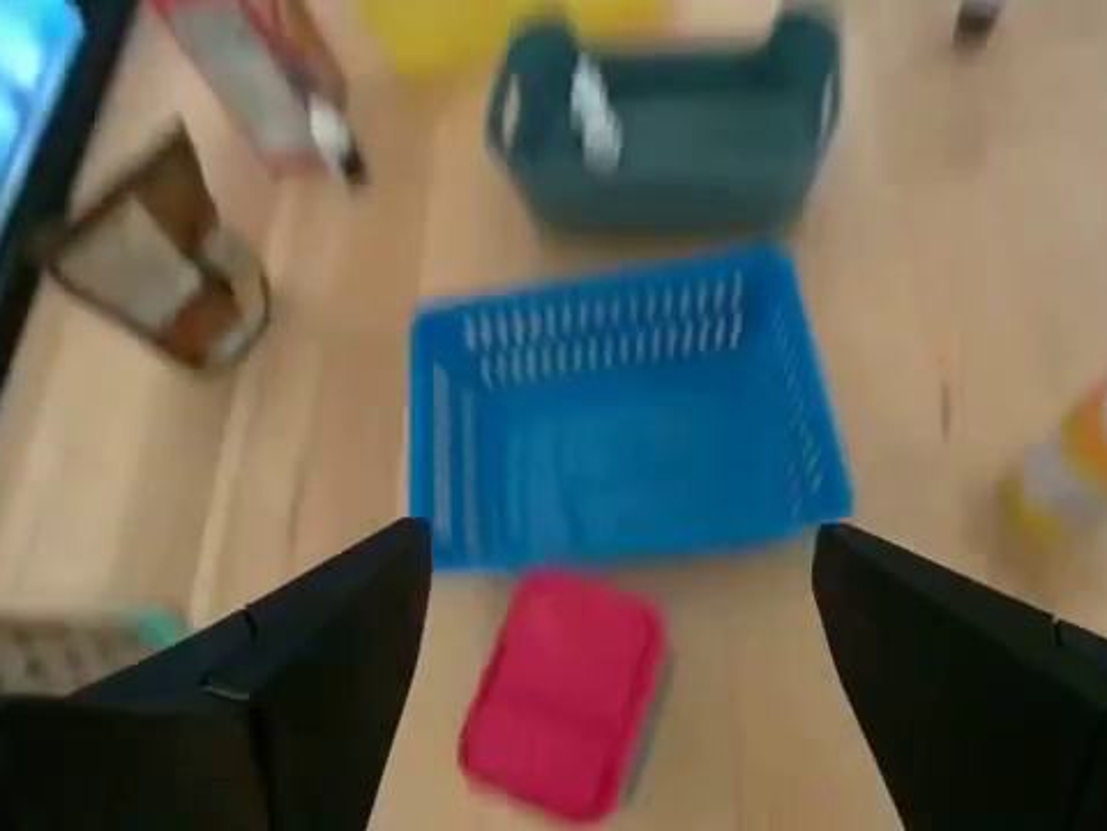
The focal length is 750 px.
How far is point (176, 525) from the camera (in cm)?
35.5
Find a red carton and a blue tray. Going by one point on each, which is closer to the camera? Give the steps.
Red carton: pixel (563, 695), depth: about 21.2 cm
Blue tray: pixel (619, 414), depth: about 33.4 cm
Comparison: 21.2 < 33.4
Closer: red carton
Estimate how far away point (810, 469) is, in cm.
27.1
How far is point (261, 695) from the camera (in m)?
0.059
